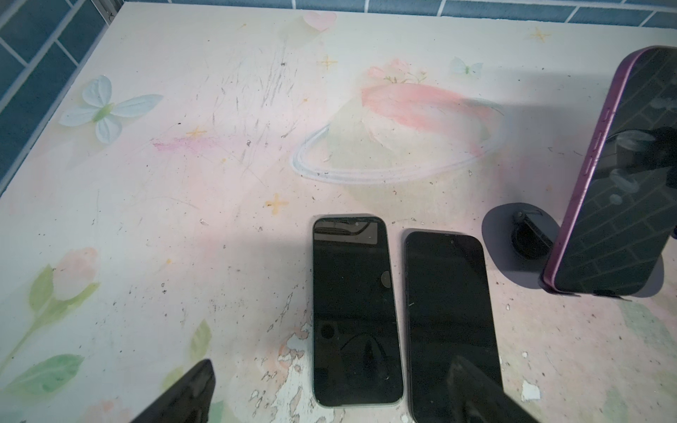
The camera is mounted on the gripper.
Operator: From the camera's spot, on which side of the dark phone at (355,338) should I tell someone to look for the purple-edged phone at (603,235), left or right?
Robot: Right
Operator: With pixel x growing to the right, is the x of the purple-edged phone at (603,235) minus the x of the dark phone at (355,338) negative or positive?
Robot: Positive
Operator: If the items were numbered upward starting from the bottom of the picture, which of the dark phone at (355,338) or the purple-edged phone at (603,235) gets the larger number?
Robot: The purple-edged phone
